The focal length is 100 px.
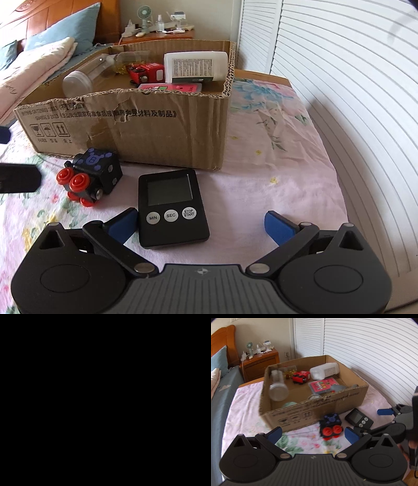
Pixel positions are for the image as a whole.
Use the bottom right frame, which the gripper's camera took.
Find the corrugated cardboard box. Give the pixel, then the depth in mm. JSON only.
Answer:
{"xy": [340, 400], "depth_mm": 203}

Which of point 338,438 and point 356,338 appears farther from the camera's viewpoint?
point 356,338

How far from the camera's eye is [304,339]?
960mm

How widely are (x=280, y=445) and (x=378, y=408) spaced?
295 mm

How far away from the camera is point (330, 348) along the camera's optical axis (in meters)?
0.639

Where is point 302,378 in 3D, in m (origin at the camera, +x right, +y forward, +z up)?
(-0.036, 0.301, 0.085)

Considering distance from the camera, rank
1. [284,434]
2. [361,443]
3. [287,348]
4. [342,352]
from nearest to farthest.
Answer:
[361,443]
[284,434]
[342,352]
[287,348]

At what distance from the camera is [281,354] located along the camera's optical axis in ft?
4.299

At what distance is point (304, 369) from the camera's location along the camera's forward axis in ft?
1.250

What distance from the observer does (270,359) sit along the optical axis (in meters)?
0.927

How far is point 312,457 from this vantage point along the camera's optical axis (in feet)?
0.183

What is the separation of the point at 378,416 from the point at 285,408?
0.251 metres

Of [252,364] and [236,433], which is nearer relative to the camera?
[236,433]

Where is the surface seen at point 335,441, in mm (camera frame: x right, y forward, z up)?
(48, 199, -81)

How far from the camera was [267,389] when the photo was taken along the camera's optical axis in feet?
0.806

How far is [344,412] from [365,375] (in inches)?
14.65

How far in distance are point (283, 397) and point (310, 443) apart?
138mm

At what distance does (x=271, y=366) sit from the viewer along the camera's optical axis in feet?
1.048
